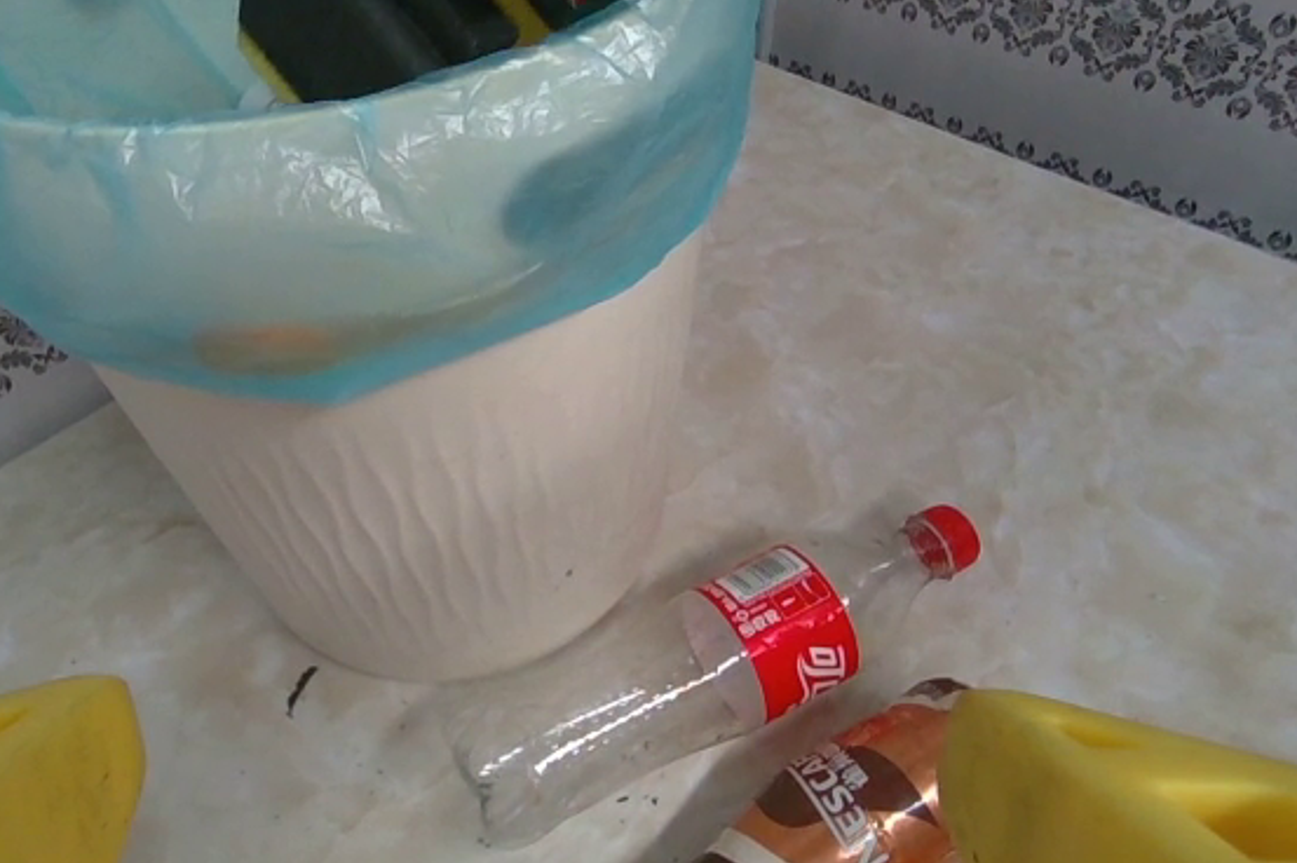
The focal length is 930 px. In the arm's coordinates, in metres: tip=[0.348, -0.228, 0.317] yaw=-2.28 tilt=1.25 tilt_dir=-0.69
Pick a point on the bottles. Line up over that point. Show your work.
Bottles: pixel (737, 655)
Going straight down, the gripper lands: below the image
Gap right in the image ≈ 0.062 m
Gap up in the image ≈ 0.141 m
Image right, in the arm's axes = (cos(yaw), sin(yaw)) = (cos(-2.28), sin(-2.28)) = (-0.651, -0.759)
Image up, in the arm's axes = (-sin(yaw), cos(yaw)) = (0.759, -0.651)
Move = gap right · image right + gap up · image up = 0.062 · (-0.651, -0.759) + 0.141 · (0.759, -0.651) = (0.067, -0.139) m
New position = tip + move = (0.348, -0.228) + (0.067, -0.139) = (0.415, -0.367) m
Length of the move = √(0.067² + (-0.139)²) = 0.154 m
Lined up to begin with (within 0.02 m)? 0.154 ≥ 0.02, so no
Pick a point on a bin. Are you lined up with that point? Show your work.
Bin: pixel (479, 503)
Going straight down, the gripper lands: below the image
Gap right in the image ≈ -0.029 m
Gap up in the image ≈ 0.153 m
Image right, in the arm's axes = (cos(yaw), sin(yaw)) = (cos(-2.28), sin(-2.28)) = (-0.651, -0.759)
Image up, in the arm's axes = (-sin(yaw), cos(yaw)) = (0.759, -0.651)
Move = gap right · image right + gap up · image up = -0.029 · (-0.651, -0.759) + 0.153 · (0.759, -0.651) = (0.135, -0.078) m
New position = tip + move = (0.348, -0.228) + (0.135, -0.078) = (0.483, -0.306) m
Length of the move = √(0.135² + (-0.078)²) = 0.156 m
Lined up (within 0.02 m)? 0.156 ≥ 0.02, so no
